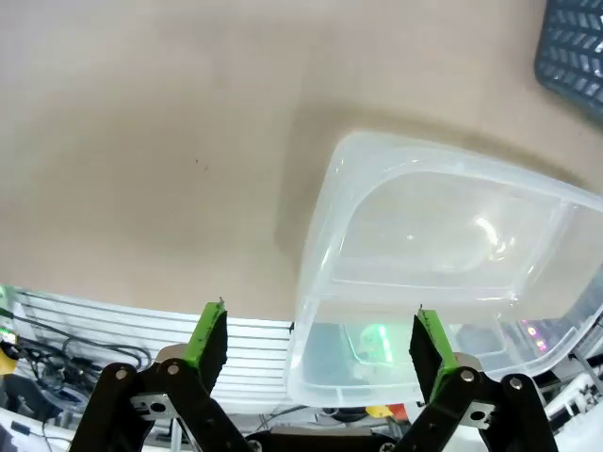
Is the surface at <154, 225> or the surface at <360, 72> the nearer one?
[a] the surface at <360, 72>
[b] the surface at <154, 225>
[a]
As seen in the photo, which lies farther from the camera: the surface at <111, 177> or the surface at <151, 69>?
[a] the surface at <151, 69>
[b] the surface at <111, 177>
[b]
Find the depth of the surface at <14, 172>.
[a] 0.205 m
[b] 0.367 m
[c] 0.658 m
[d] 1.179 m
[a]
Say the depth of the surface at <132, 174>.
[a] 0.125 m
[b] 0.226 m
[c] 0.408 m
[b]
